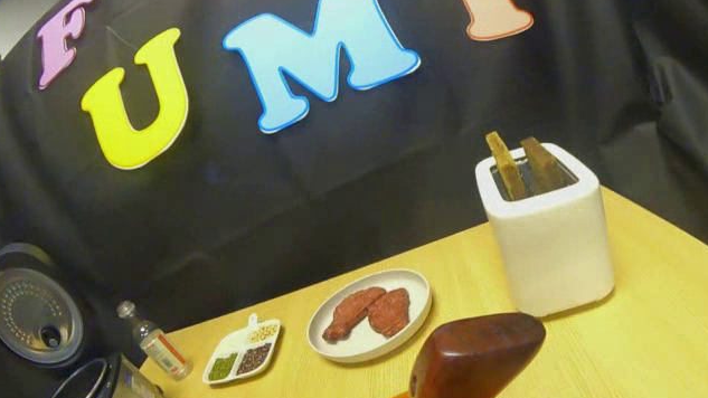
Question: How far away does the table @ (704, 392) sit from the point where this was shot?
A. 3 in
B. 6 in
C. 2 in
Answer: B

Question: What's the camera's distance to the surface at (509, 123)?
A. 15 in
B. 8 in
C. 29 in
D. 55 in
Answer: C

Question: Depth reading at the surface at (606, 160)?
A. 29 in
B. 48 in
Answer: A

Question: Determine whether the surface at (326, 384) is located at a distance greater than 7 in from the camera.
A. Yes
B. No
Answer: A

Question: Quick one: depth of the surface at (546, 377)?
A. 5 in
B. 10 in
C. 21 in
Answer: B

